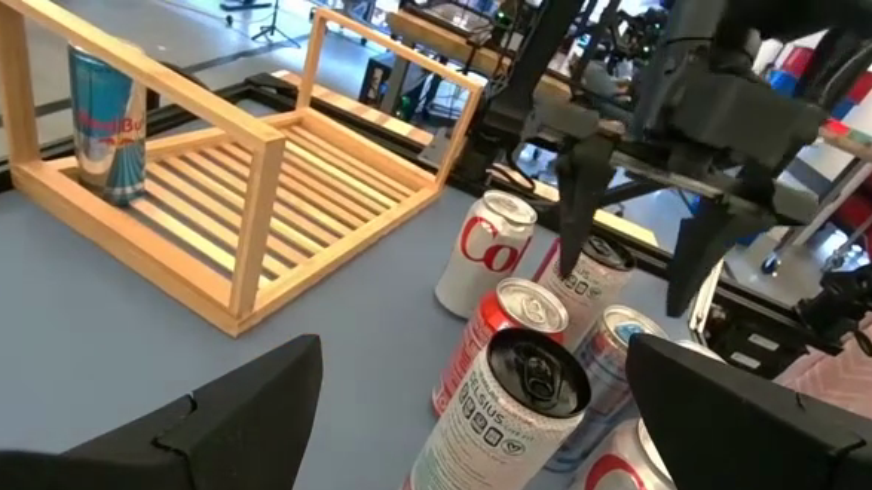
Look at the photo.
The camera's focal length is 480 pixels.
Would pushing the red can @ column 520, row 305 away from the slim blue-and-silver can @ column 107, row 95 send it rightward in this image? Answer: Yes.
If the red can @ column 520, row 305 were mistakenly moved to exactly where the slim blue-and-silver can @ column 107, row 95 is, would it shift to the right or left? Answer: Left.
